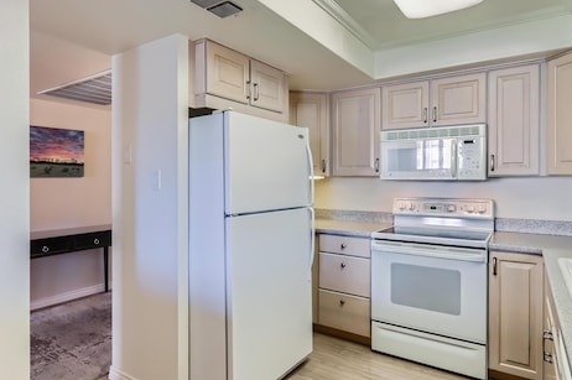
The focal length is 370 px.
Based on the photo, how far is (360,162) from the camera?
11.1 ft

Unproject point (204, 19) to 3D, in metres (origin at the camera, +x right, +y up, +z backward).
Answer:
(-0.42, 0.89, -1.94)

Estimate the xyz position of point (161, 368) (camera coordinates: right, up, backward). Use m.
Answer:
(-0.76, -1.09, -2.25)

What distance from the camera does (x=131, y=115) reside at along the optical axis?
2394mm

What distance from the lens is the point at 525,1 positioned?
2278mm

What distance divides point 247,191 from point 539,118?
2.16 meters

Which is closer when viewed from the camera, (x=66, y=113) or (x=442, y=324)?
(x=442, y=324)

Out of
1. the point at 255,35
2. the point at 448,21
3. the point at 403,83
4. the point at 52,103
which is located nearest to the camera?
the point at 255,35

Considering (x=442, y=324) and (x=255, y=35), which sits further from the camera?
(x=442, y=324)

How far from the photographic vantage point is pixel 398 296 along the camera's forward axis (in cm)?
282

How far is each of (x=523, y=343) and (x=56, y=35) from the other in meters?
3.41

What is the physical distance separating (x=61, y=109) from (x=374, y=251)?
12.1 feet

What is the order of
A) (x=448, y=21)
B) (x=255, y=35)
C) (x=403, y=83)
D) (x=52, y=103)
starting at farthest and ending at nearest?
(x=52, y=103) > (x=403, y=83) > (x=448, y=21) > (x=255, y=35)

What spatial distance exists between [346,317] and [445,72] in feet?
7.00

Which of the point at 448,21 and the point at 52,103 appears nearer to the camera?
the point at 448,21

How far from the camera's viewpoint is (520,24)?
2.54 m

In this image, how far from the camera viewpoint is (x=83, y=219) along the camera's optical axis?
14.3 ft

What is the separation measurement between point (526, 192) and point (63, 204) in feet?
15.0

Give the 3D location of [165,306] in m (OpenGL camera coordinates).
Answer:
(-0.73, -0.70, -2.21)

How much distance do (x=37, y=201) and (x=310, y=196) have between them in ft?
10.1

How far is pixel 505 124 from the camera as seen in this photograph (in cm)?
277

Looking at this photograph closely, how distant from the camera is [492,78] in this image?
2.81 meters

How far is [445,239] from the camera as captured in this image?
2624 mm
